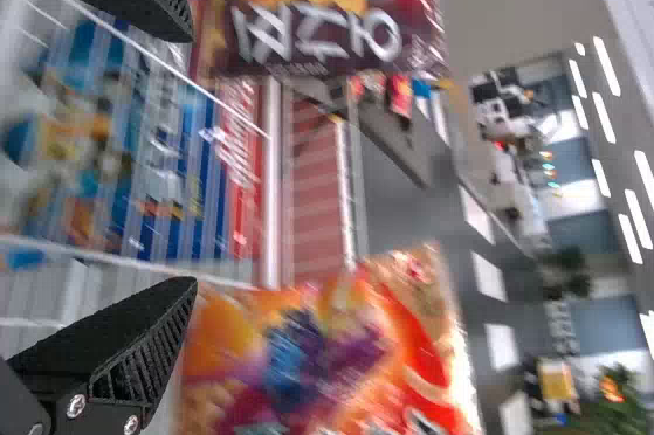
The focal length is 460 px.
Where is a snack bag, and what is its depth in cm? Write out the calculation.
Pixel: (274, 19)
Opposite edges: (201, 23), (440, 17)
Size in pixels = sqrt((440 - 201)^2 + (23 - 17)^2) = 239 px
Real size ≈ 23.7 cm
Distance = focal length * real size / size in pixels = 460 * 23.7 / 239 = 45.6 cm
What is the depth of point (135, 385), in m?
0.11
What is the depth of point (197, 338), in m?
0.31
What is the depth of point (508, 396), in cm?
541.6
